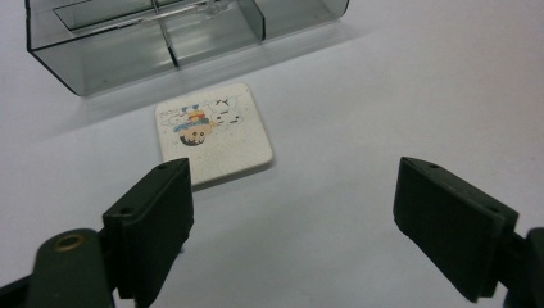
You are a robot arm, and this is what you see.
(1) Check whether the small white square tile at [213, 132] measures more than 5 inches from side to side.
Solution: no
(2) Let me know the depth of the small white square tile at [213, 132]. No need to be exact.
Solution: 6 inches
